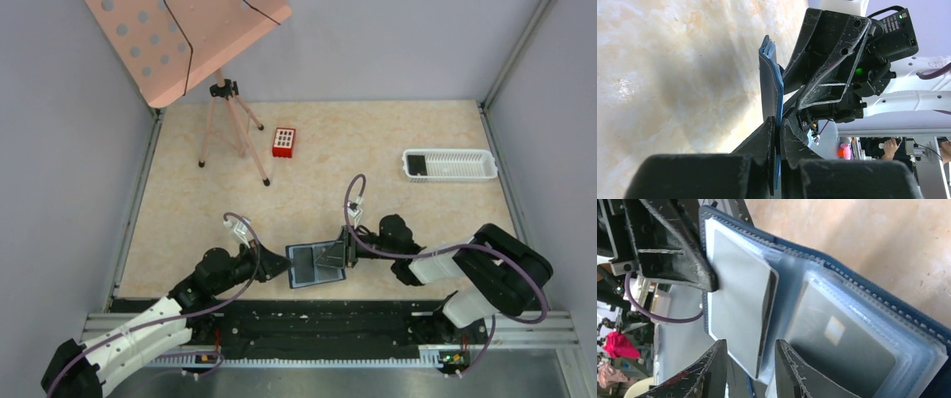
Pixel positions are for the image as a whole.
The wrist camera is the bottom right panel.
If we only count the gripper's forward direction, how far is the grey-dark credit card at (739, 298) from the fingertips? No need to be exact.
3 cm along the approach axis.
